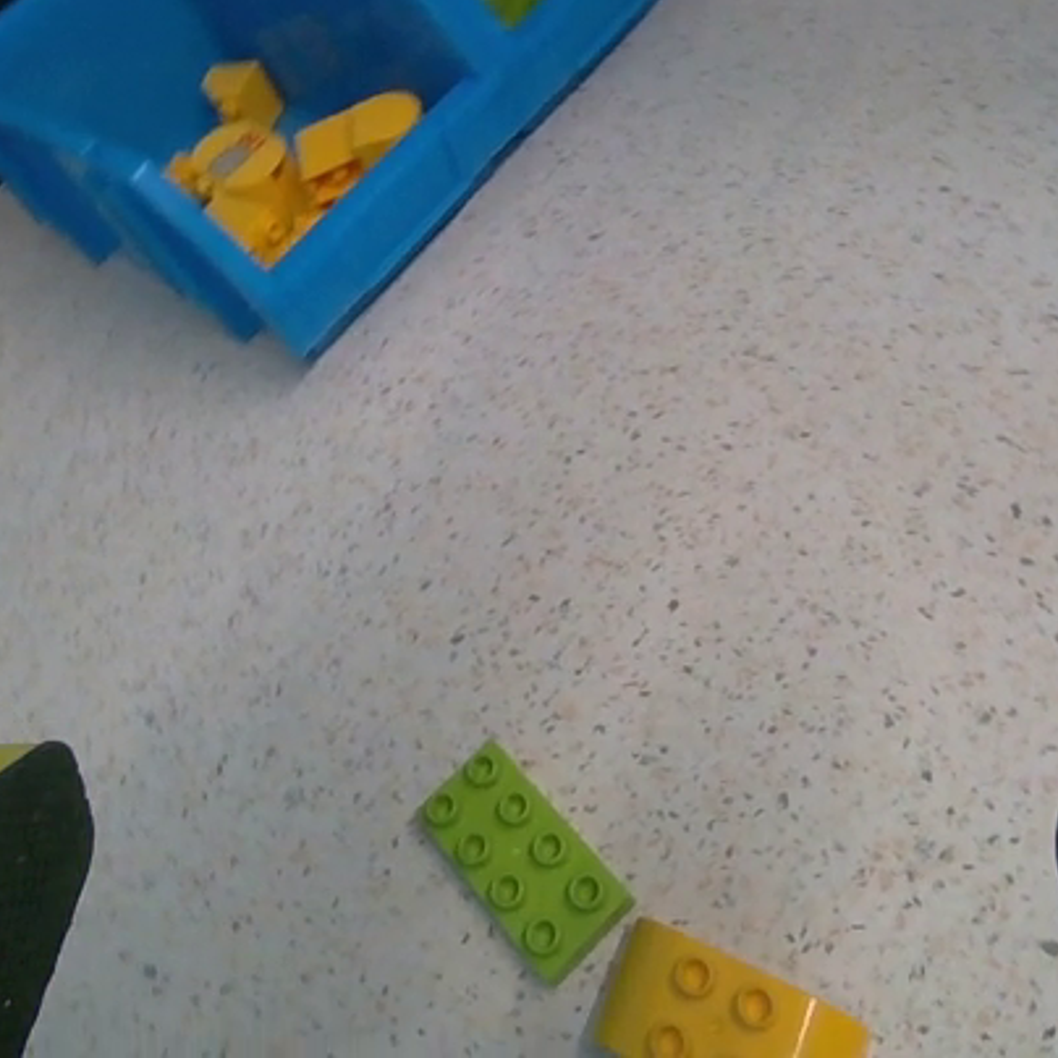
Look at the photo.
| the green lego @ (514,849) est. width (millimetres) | 31 |
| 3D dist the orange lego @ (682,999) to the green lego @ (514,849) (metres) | 0.064 |
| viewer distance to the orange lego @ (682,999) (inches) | 9.7 |
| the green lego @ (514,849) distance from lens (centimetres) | 29.0 |
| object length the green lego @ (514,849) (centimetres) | 6.3 |
